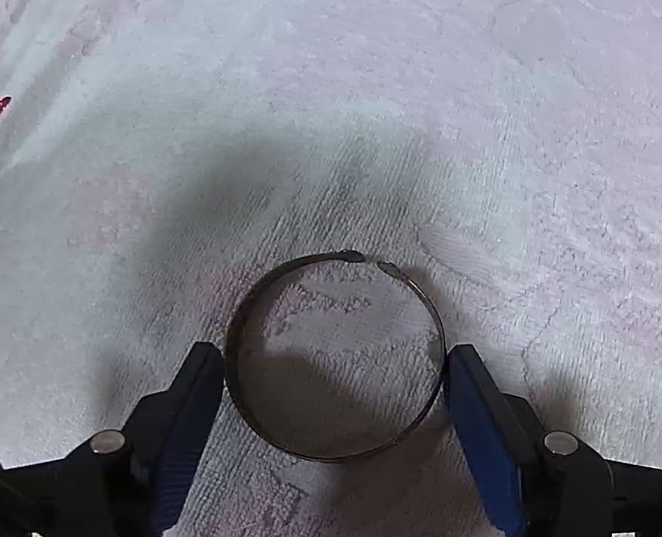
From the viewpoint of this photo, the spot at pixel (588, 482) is 2.6 in away.
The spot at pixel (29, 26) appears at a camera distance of 9.8 in.
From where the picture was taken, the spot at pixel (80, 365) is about 5.4 in away.
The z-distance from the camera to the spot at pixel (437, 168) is 6.2 in.
